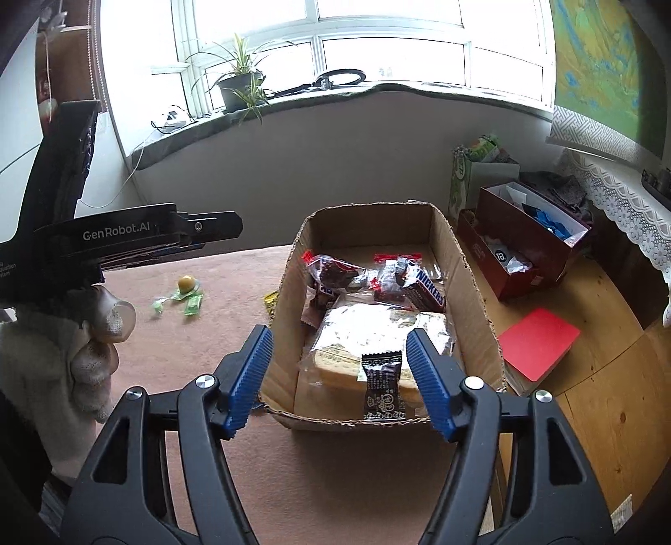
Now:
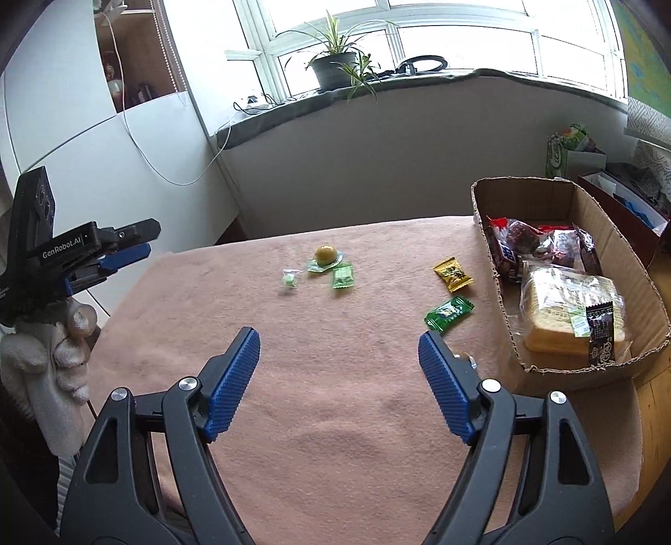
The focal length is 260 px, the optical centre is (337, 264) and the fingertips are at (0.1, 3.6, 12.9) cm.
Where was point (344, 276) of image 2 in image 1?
[193, 304]
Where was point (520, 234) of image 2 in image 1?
[326, 270]
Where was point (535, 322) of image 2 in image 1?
[317, 361]
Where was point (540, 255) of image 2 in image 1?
[355, 290]
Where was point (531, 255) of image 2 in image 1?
[344, 289]
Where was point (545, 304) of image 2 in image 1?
[332, 344]
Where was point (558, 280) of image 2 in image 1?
[358, 319]
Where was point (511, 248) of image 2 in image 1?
[323, 283]
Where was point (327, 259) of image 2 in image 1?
[185, 288]
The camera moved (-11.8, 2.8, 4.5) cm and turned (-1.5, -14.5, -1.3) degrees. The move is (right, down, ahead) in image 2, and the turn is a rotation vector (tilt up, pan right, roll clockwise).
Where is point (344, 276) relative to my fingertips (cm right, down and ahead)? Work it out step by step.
Match in image 1: (193, 304)
Lens distortion: too large to triangulate
Estimated depth ≈ 29.9 cm
Right of the camera = (x − centre x) × depth ÷ focal length = (344 − 337) × 29.9 ÷ 260 = 0.8 cm
Down from the camera = (y − centre y) × depth ÷ focal length = (276 − 264) × 29.9 ÷ 260 = 1.4 cm
Offset = (right, down, depth) − fingertips = (0.8, 1.4, 29.9) − (0.1, 3.6, 12.9) = (0.7, -2.2, 17.0) cm
Between the fingers? no
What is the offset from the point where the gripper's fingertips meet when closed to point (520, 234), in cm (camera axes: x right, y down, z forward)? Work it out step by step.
Match in image 1: (326, 270)
Lens distortion: too large to triangulate
Estimated depth ≈ 19.4 cm
Right of the camera ≈ 16.9 cm
Down from the camera ≈ -2.8 cm
Offset = (right, down, depth) − fingertips = (16.9, -2.8, 19.4) − (0.1, 3.6, 12.9) = (16.8, -6.4, 6.5) cm
Between the fingers? no
